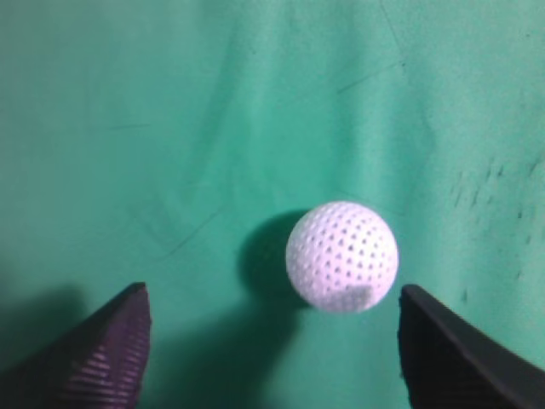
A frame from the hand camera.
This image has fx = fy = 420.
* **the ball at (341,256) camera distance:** 14 centimeters.
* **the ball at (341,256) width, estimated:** 4 centimeters.
